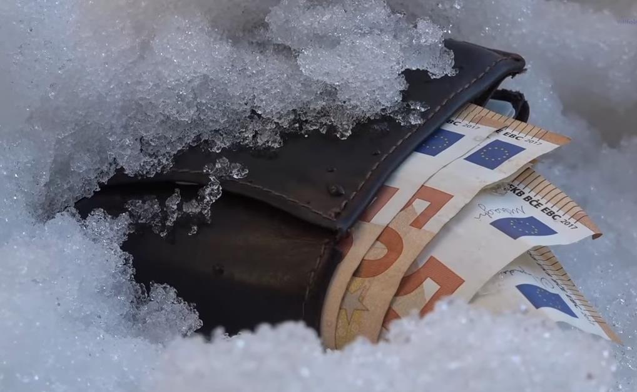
depth reading for the brown leather wallet at (289, 206)	20 cm
the 50 euro banknote at (400, 194) observed depth	20 cm
